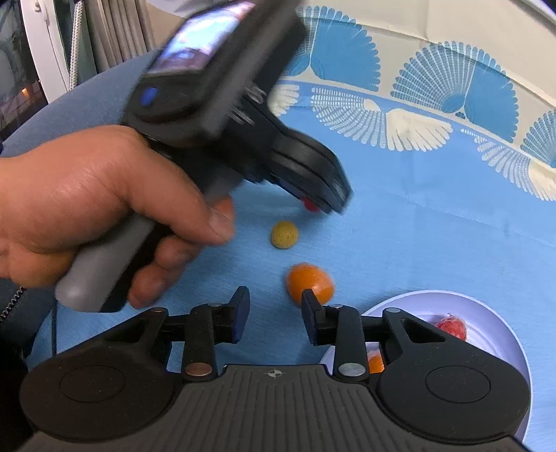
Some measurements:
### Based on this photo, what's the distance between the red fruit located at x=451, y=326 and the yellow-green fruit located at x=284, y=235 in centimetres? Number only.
17.0

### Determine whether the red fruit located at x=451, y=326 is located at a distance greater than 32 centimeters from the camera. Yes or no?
No

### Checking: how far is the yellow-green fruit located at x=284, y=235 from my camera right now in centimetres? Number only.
24.7

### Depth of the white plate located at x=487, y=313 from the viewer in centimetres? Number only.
16.0

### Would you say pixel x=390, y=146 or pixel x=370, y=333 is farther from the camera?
pixel x=390, y=146

